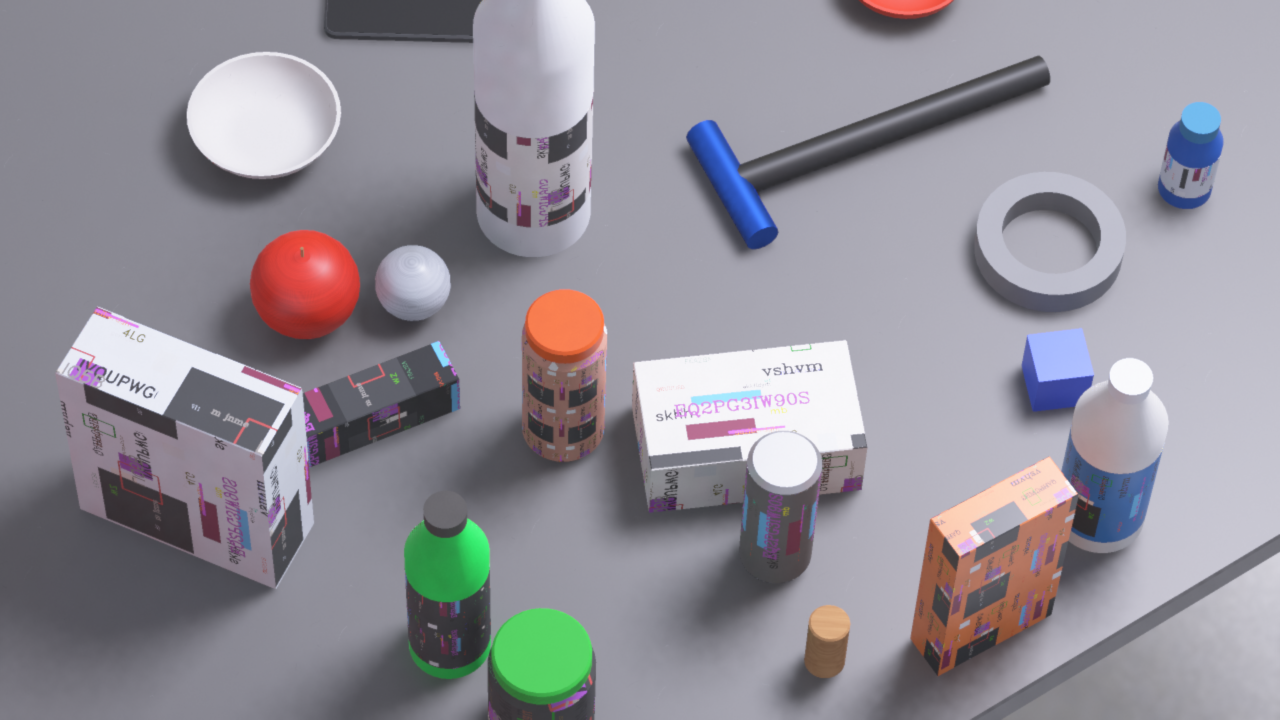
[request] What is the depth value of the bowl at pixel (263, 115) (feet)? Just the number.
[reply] 10.2
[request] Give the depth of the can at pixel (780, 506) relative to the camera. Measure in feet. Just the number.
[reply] 9.2
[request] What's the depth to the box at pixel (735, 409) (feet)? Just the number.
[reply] 9.5
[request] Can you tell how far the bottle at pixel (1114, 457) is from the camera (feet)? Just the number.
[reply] 9.2
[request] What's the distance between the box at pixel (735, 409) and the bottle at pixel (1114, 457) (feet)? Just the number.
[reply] 0.9
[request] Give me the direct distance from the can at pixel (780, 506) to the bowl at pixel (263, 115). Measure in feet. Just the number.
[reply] 1.9
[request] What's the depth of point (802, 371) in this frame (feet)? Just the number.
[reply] 9.6
